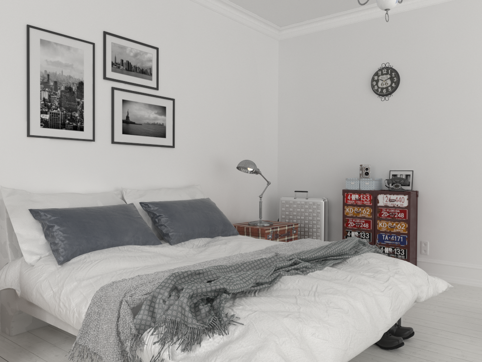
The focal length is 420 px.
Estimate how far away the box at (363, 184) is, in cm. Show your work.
Edges: (345, 184), (381, 184)
Real size ≈ 40.8 cm
Size in the image = 381 − 345 = 36 px
Distance from the camera = focal length × real size / size in the image = 420 × 40.8 / 36 = 476.0 cm
